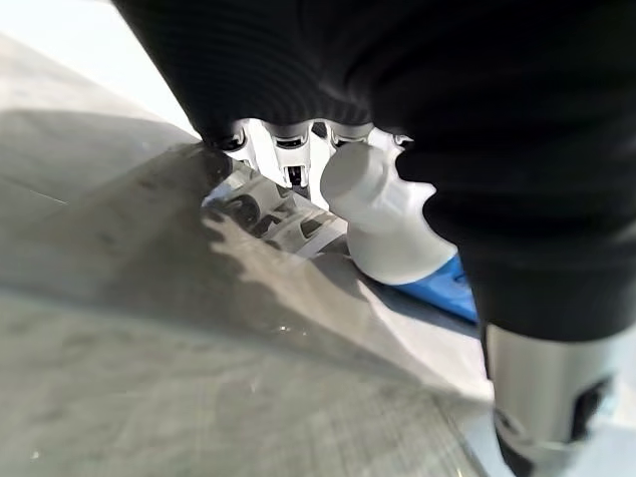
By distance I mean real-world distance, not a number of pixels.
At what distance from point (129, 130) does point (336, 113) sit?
0.277 feet

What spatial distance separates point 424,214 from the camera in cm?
7.4

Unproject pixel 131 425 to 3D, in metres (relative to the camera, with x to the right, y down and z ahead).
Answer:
(-0.073, 0.073, 0.120)

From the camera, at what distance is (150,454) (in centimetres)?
8.5

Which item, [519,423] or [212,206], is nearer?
[519,423]

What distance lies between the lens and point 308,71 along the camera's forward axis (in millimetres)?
68

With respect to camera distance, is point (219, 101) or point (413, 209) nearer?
point (219, 101)

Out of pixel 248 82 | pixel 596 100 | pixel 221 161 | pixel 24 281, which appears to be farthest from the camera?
pixel 221 161

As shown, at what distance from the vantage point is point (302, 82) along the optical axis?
0.237 ft

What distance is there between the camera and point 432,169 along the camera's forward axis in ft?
0.202

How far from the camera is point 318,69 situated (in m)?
0.066

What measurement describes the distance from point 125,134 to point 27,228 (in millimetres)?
45

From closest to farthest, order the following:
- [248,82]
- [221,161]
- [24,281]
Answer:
[248,82], [24,281], [221,161]

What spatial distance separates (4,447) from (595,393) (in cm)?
13.8

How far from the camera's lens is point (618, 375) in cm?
6.2

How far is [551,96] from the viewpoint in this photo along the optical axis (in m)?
0.044

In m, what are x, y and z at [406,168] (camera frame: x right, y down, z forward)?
(0.019, -0.015, 0.069)

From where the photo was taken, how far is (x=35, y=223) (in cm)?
10.4

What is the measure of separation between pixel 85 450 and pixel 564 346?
11.6 centimetres

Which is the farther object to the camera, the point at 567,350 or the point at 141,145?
the point at 141,145

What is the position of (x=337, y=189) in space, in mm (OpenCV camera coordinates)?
(7, -18, 115)

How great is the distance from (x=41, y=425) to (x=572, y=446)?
6.31 inches

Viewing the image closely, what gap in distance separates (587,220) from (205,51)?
0.077 m
